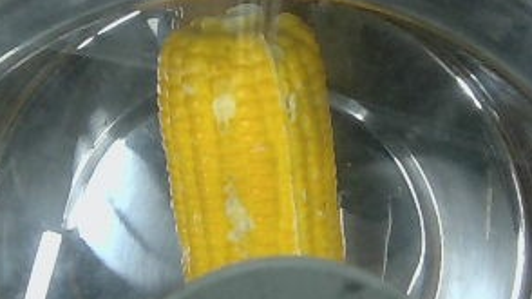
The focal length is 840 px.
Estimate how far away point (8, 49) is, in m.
0.206
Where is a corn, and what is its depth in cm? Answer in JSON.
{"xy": [243, 98], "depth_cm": 23.6}
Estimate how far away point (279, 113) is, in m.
0.238
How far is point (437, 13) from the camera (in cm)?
20.8
